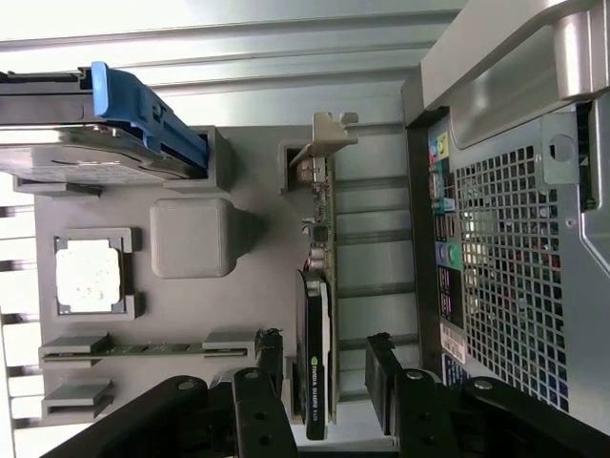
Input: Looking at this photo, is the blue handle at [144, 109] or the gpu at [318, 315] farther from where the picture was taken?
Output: gpu
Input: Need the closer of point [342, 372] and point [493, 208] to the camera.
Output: point [493, 208]
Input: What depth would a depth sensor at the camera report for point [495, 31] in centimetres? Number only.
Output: 14.0
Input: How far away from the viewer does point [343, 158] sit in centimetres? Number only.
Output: 27.7
